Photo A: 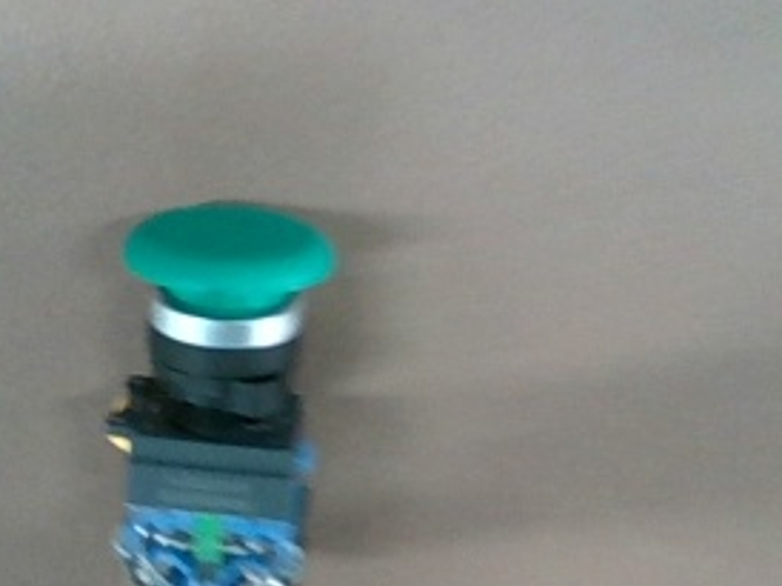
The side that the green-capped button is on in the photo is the left.
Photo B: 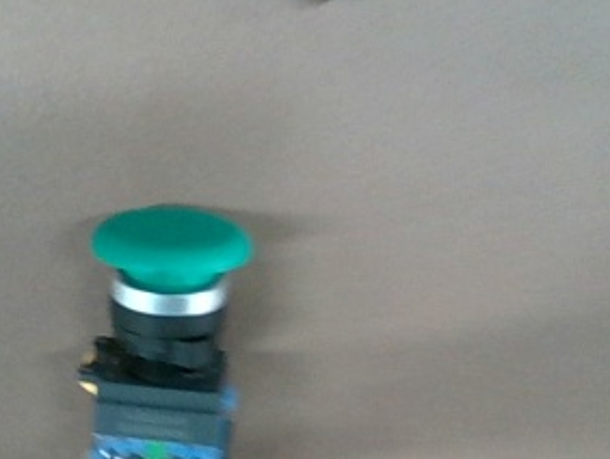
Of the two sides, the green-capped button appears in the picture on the left.
